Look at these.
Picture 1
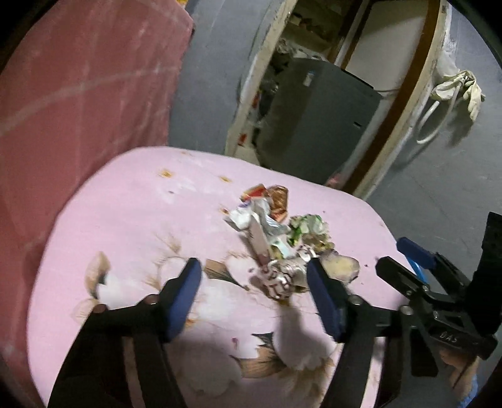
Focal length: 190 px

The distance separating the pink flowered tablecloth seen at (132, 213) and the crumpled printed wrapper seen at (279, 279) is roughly 5 in.
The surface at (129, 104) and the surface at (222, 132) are 16 in apart.
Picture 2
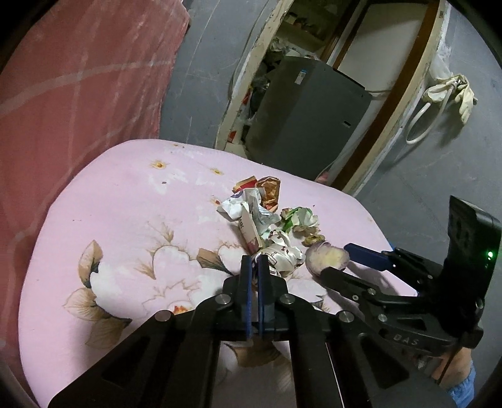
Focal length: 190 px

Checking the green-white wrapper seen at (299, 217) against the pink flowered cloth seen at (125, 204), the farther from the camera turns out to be the green-white wrapper.
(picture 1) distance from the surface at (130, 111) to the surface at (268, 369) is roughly 14 in
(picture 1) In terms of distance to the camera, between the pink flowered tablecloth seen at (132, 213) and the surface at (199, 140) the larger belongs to the surface at (199, 140).
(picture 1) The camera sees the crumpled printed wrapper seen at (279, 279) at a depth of 5 in.
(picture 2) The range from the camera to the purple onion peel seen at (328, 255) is 7 in.
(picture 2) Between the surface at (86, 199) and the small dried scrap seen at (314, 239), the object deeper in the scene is the small dried scrap seen at (314, 239).
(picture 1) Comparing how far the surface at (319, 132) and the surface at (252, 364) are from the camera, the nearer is the surface at (252, 364).
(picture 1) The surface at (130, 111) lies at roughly 9 in from the camera.
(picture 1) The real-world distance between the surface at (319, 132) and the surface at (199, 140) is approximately 29 in.
